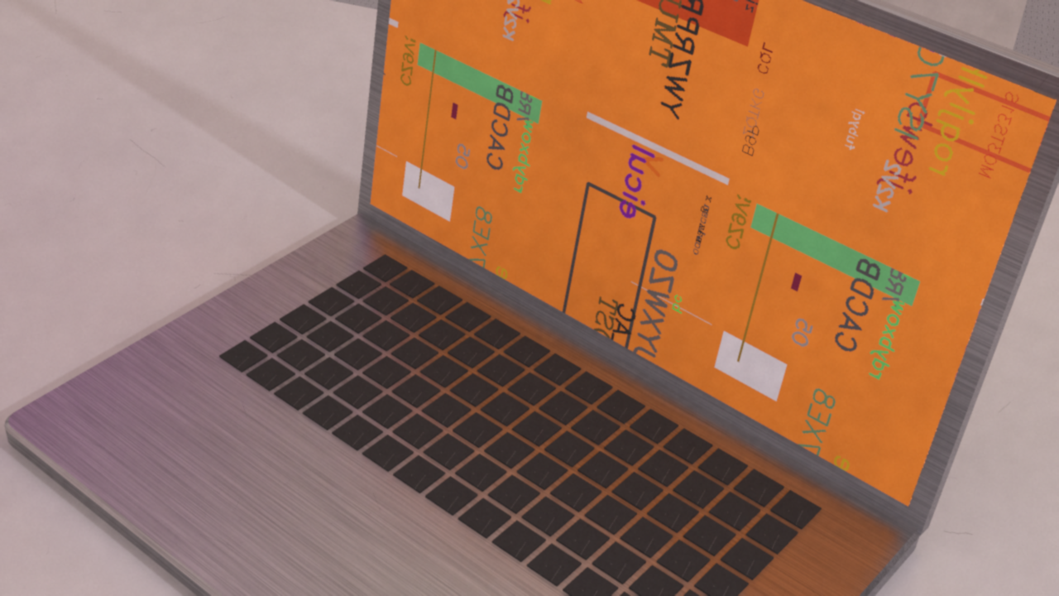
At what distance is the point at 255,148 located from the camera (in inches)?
33.78

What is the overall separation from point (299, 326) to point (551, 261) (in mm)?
126

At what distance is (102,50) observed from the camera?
0.94 metres

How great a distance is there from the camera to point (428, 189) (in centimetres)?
75.3

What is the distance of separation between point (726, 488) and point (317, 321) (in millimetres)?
216

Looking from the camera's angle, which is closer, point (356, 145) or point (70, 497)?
point (70, 497)

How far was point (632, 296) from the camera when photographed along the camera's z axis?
68.9cm

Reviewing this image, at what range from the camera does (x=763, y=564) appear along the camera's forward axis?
2.000ft

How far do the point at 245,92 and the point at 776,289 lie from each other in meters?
0.41

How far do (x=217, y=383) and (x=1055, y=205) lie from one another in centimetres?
49.0

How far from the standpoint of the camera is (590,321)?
0.71 meters

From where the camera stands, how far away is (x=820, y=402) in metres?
0.64

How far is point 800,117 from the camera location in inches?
23.61

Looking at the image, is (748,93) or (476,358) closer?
(748,93)

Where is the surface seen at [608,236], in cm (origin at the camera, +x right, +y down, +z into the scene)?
(3.7, -2.9, 68.6)

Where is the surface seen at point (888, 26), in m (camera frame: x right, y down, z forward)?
(0.137, -0.103, 0.562)

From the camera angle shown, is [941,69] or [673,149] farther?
[673,149]

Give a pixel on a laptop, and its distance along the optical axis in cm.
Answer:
(596, 315), 70.7 cm
